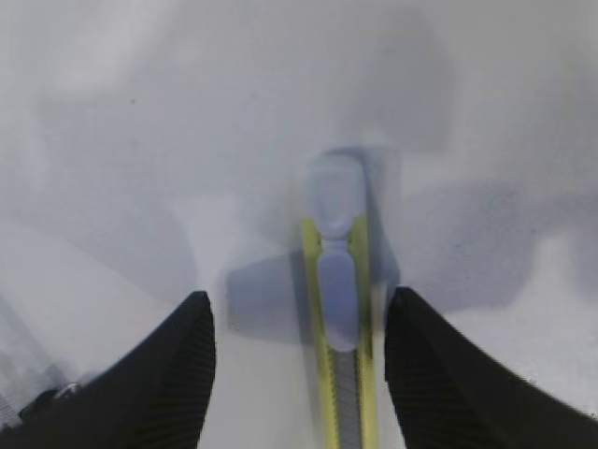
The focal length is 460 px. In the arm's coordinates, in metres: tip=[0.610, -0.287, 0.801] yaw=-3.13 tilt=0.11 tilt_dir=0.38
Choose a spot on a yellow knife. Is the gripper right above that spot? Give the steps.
Yellow knife: pixel (338, 310)
Where the gripper would land: (297, 293)
Gap right in the picture ≈ 0.011 m
Gap up in the picture ≈ 0.005 m (as if seen from straight overhead; perspective puts the point's pixel below the landing spot)
Picture right, in the arm's axes = (cos(yaw), sin(yaw)) = (cos(-3.13), sin(-3.13)) = (-1.000, -0.012)
Picture up, in the arm's axes = (-sin(yaw), cos(yaw)) = (0.012, -1.000)
Move = gap right × picture right + gap up × picture up = 0.011 × (-1.000, -0.012) + 0.005 × (0.012, -1.000) = (-0.011, -0.005) m
Goal = tip + move = (0.610, -0.287) + (-0.011, -0.005) = (0.599, -0.292) m
Length of the move = √((-0.011)² + (-0.005)²) = 0.012 m
Lined up (within 0.02 m)? 0.012 < 0.02, so yes
